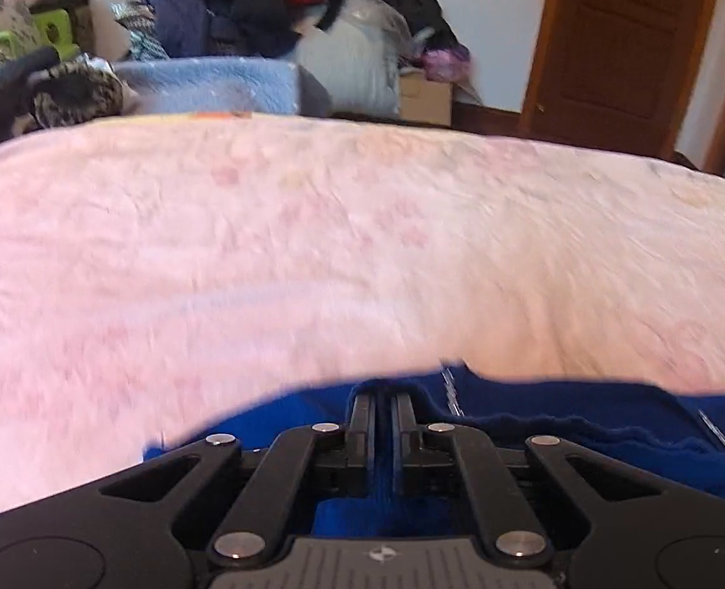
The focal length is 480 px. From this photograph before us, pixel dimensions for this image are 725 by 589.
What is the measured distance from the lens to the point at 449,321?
0.31 m

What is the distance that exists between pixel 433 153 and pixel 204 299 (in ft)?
1.03

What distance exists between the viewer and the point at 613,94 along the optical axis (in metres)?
1.97

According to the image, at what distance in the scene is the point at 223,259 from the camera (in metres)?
0.34

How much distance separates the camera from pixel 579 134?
6.937ft

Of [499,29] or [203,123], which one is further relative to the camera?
[499,29]

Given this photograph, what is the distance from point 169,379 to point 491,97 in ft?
7.35

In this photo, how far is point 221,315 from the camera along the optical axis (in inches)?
11.78

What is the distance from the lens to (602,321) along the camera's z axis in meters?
0.32

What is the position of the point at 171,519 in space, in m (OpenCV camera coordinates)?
(-0.030, 0.035, 0.064)

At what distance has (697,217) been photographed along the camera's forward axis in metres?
0.45

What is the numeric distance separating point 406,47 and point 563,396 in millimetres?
1744

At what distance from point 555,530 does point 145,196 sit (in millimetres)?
422

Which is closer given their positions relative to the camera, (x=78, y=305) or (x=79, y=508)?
(x=79, y=508)

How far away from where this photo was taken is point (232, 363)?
0.892 ft

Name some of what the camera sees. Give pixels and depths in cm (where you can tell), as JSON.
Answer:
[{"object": "small royal-blue garment", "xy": [610, 427]}, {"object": "brown wooden door", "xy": [629, 4], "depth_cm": 166.4}, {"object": "pink bedspread", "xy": [323, 248], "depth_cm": 36.3}]

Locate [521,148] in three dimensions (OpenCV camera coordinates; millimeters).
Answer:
(191, -176, 537)

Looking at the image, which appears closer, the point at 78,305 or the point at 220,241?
the point at 78,305
